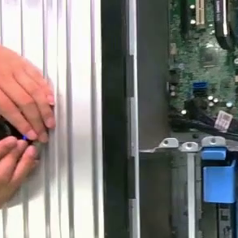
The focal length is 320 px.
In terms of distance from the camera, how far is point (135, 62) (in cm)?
24.8

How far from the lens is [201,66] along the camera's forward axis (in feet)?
1.232

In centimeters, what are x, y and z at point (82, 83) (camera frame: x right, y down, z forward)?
(-4.9, -4.9, 47.1)

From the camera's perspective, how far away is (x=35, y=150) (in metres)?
0.479

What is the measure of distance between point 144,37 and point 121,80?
8.4 cm

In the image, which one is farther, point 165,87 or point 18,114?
point 18,114

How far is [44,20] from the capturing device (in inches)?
20.06

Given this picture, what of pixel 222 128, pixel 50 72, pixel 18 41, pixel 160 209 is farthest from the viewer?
pixel 18 41

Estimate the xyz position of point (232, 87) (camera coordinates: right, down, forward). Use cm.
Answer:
(13.0, -3.7, 35.7)

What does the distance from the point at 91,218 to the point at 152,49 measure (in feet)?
0.818

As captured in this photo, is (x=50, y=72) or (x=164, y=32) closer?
(x=164, y=32)

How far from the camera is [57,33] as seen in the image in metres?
0.497

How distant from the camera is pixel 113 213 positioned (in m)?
0.241

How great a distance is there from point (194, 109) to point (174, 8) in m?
0.145

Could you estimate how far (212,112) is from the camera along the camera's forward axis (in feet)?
1.194

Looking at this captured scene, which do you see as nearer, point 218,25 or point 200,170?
point 200,170

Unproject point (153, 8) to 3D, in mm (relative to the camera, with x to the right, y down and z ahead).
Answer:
(38, -117, 351)

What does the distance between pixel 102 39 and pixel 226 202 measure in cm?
15.3

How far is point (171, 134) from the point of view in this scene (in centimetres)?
39.2

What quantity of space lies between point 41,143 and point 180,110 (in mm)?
219

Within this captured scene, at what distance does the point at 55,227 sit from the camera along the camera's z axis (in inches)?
18.64

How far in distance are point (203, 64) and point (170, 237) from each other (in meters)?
0.210

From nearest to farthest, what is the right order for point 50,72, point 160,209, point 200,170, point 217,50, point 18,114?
1. point 200,170
2. point 160,209
3. point 217,50
4. point 18,114
5. point 50,72
